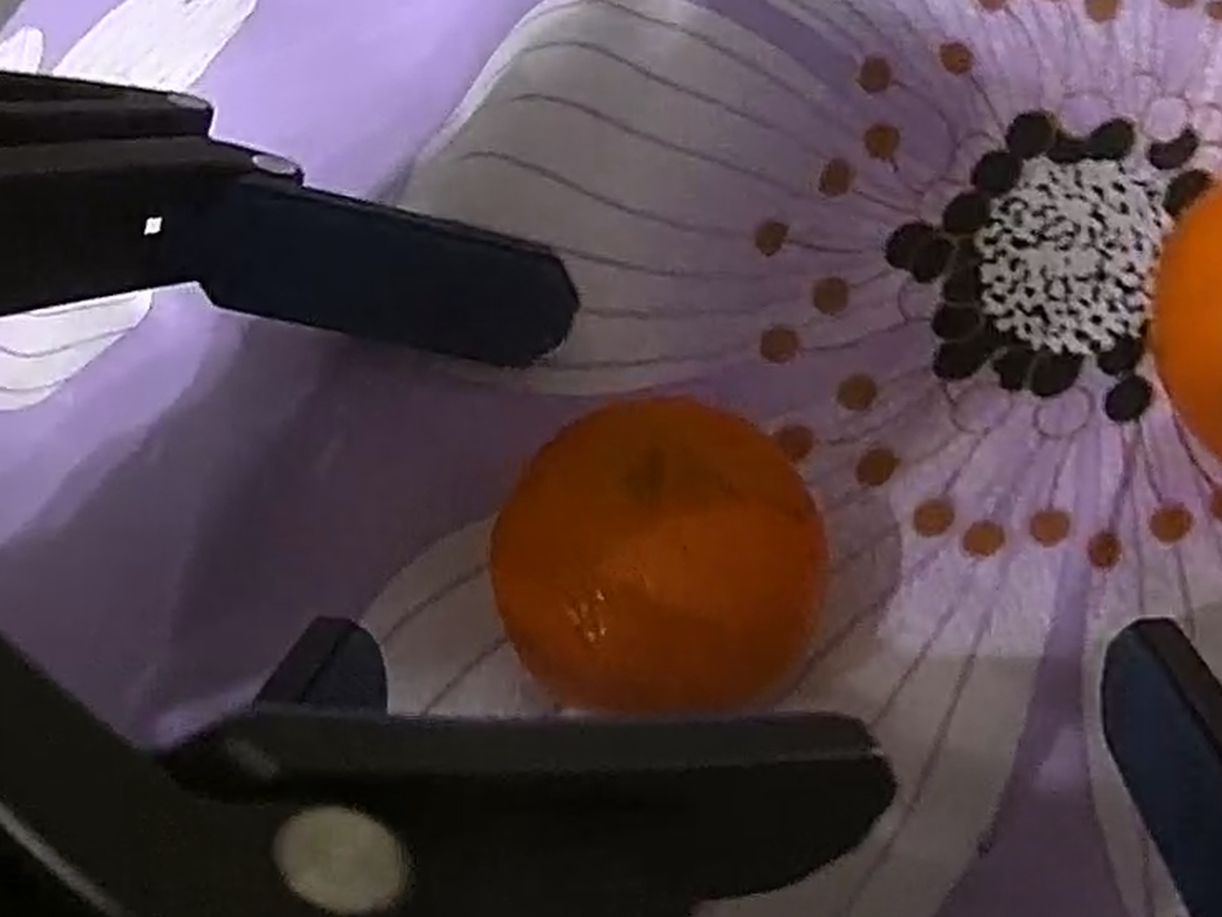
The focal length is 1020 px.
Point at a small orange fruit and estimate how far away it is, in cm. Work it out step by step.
Position in the image: (663, 535)
Edge pixels: (490, 556), (826, 556)
Size in the image = 826 - 490 = 336 px
True size ~ 4.1 cm
Depth = focal length * true size / size in the image = 1020 * 4.1 / 336 = 12.4 cm
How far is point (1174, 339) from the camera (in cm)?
12.6
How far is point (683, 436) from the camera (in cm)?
12.2
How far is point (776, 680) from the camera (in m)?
0.12
